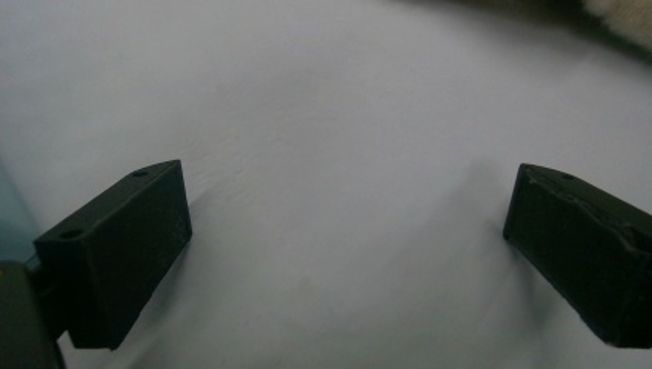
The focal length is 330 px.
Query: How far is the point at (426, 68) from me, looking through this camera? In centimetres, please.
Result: 12.4 cm
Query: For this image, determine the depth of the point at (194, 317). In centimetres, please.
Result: 8.9 cm
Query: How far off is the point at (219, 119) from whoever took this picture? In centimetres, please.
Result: 11.4 cm
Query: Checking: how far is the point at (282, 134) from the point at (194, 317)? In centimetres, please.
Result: 6.1 cm
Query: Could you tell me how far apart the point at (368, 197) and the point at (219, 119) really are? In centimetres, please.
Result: 5.7 cm
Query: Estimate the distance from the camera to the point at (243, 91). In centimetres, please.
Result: 11.8 cm
